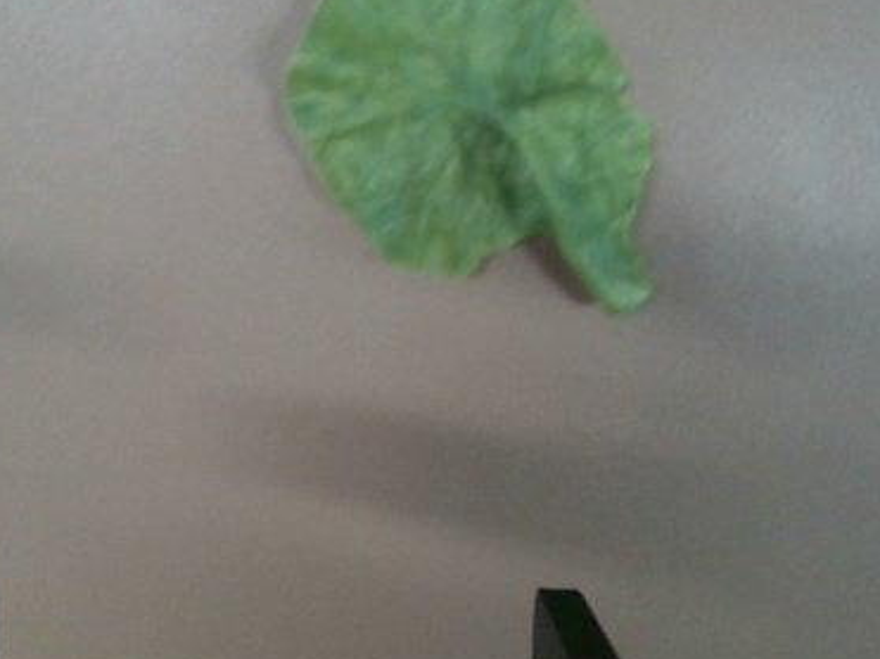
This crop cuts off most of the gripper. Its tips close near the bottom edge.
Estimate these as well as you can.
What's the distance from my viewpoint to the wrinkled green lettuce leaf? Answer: 308 mm
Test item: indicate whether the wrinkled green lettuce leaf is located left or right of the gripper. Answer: right
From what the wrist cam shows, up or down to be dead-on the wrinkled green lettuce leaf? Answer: up
